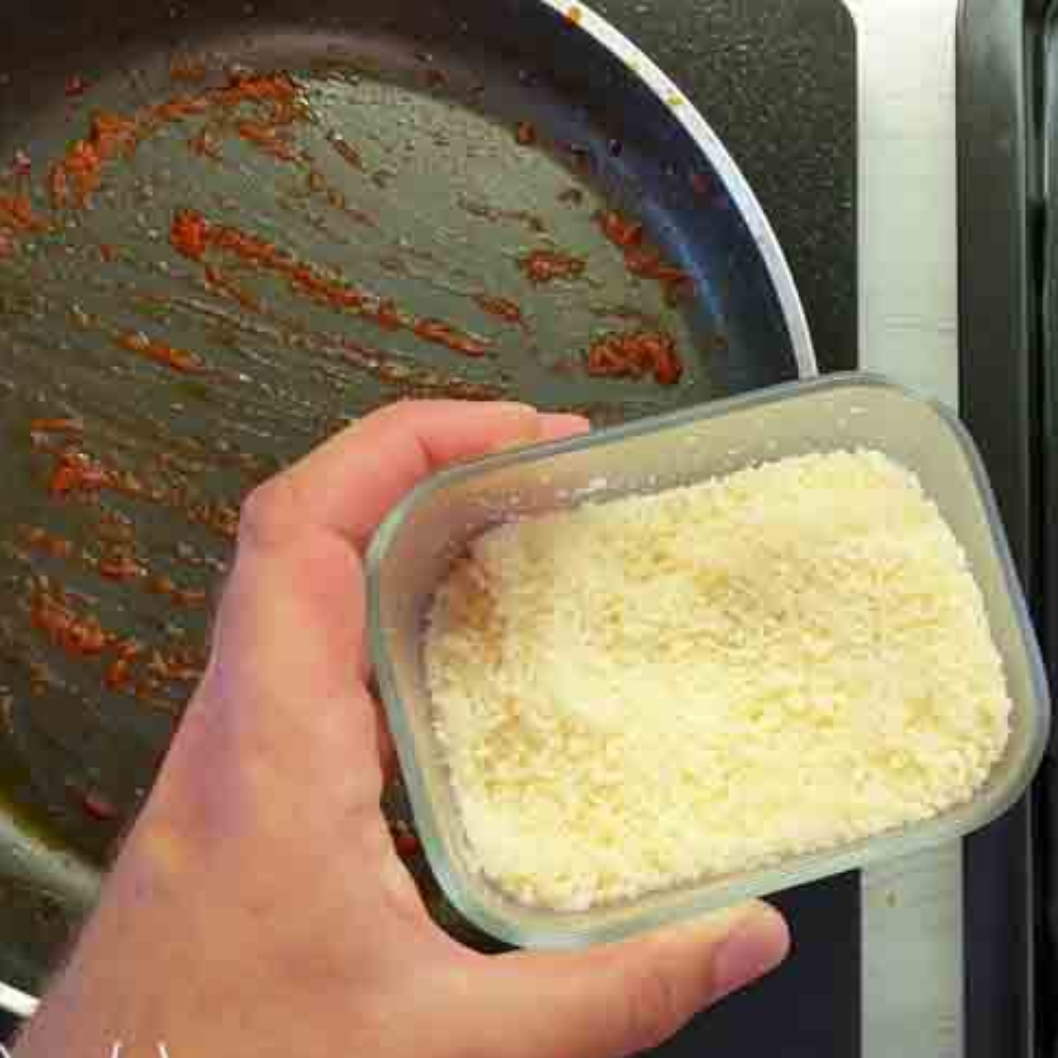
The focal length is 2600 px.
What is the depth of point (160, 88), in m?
0.589
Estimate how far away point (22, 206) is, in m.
0.590
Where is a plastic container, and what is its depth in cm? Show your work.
Position in the image: (657, 470)
Edge pixels: (389, 705), (998, 524)
Span in pixels = √((998 − 389)² + (705 − 524)²) = 635 px
Physical span ≈ 11.5 cm
Depth = focal length × physical span ÷ span in pixels = 2600 × 11.5 ÷ 635 = 47.1 cm
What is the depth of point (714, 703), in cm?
45.5
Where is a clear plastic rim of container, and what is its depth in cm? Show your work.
Position in the image: (747, 882)
Edge pixels: (398, 760), (1035, 640)
Span in pixels = √((1035 − 398)² + (760 − 640)²) = 648 px
Physical span ≈ 11.3 cm
Depth = focal length × physical span ÷ span in pixels = 2600 × 11.3 ÷ 648 = 45.3 cm
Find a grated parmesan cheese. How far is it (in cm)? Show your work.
Position in the image: (712, 681)
Edge pixels: (439, 742), (980, 614)
Span in pixels = √((980 − 439)² + (742 − 614)²) = 556 px
Physical span ≈ 9.8 cm
Depth = focal length × physical span ÷ span in pixels = 2600 × 9.8 ÷ 556 = 45.8 cm
